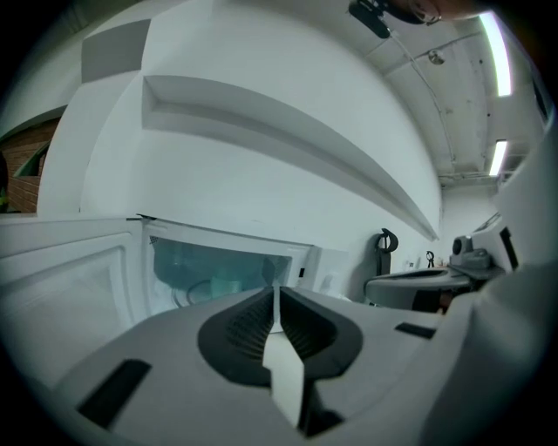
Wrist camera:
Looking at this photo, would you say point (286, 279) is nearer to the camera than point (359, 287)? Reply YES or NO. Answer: YES
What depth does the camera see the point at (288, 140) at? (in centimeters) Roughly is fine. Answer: 55
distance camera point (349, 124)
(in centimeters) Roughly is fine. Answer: 49
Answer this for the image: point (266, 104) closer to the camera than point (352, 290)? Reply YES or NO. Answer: YES
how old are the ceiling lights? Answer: Can't tell their age from a photo.
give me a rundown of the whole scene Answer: Fisheye view of a mostly white room with a tall wall and strip lights on the ceiling at the right. A black and white gripper is in the foreground over a pale surface, with an open white compartment with a teal-looking interior behind it. Some dark and grey equipment sits further back on the right, and there's a patch of brick at the far left.
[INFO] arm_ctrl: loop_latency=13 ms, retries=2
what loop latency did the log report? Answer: 13 ms
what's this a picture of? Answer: A wide-angle wrist-camera shot of a gripper in a white room, facing an open white compartment.
